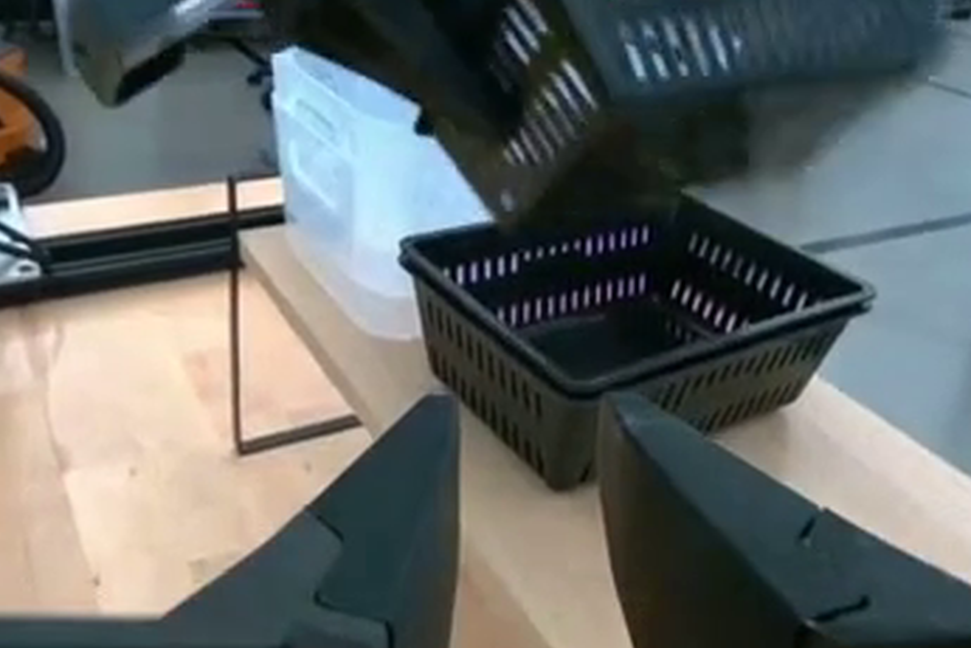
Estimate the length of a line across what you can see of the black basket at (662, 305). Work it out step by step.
True size ≈ 16.6 cm
Edges: (436, 371), (872, 299)
Apparent size = √((872 − 436)² + (371 − 299)²) = 442 px
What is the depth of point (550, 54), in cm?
22.8
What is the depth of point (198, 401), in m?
0.594
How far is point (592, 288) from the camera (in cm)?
40.4
